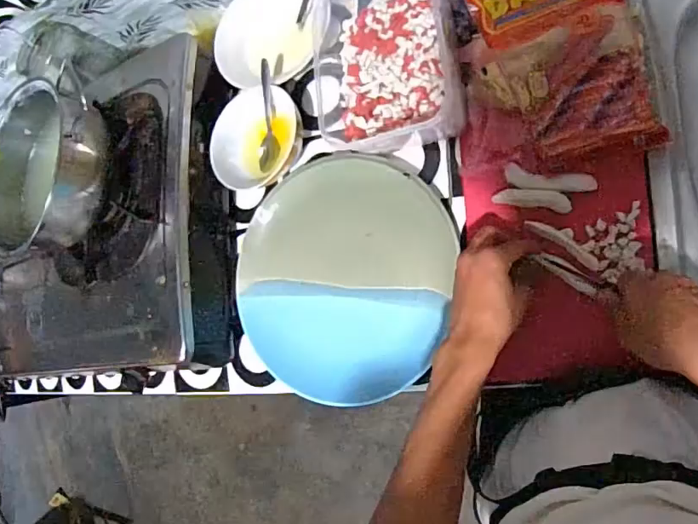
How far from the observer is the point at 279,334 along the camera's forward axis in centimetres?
58.8

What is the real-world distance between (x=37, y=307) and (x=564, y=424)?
67.5cm

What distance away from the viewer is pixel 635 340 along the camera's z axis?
1.178 feet

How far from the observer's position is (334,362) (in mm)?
558

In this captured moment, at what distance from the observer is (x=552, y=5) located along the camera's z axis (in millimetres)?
409

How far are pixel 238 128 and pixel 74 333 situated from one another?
323 mm

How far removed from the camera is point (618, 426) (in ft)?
1.175

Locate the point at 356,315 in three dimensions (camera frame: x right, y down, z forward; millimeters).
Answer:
(7, 56, 550)

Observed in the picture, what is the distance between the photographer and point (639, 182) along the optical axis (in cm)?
44.3

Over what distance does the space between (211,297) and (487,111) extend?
0.376m

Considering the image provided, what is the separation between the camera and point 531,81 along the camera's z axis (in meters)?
0.449

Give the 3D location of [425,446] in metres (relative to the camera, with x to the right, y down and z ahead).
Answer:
(0.056, 0.141, 0.383)

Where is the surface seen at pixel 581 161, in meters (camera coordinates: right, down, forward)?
(0.216, -0.102, 0.461)

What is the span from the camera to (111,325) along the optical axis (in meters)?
0.576

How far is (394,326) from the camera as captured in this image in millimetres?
530

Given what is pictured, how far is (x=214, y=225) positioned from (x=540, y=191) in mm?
378
